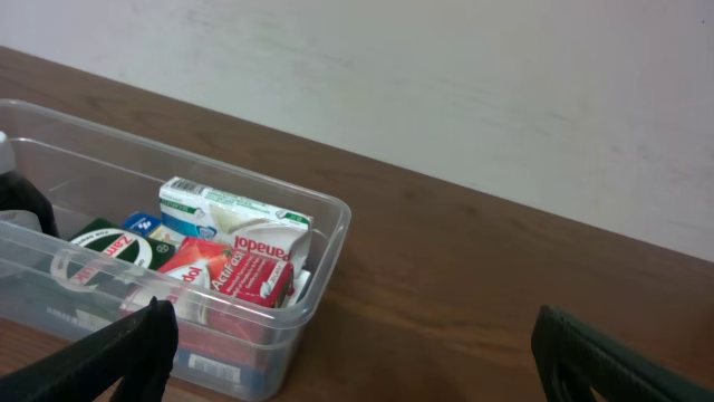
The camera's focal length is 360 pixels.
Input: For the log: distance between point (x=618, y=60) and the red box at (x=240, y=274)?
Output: About 54.8 centimeters
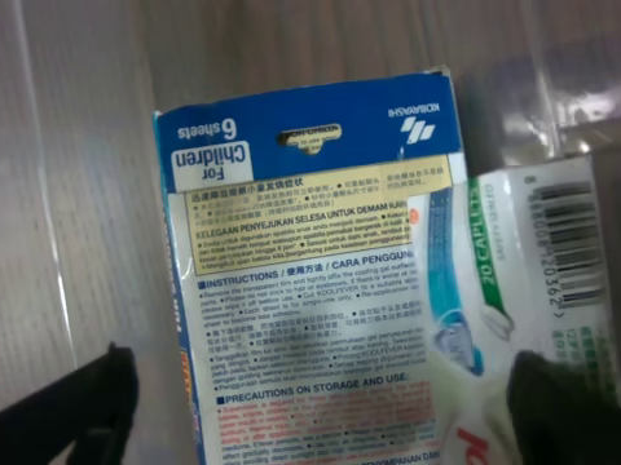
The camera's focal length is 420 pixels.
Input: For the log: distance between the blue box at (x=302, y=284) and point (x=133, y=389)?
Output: About 5.8 centimeters
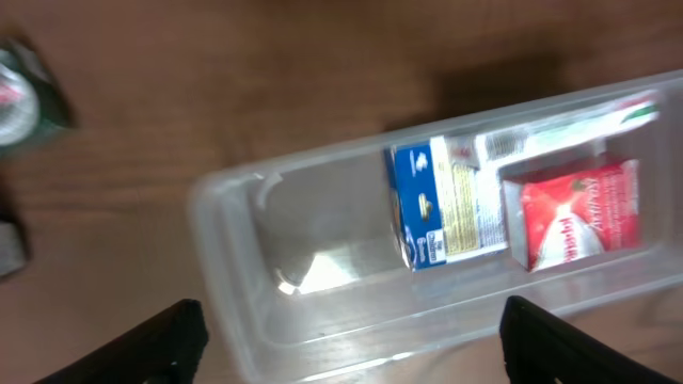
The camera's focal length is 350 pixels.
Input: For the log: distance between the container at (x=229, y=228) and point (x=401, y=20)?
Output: About 21.5 centimeters
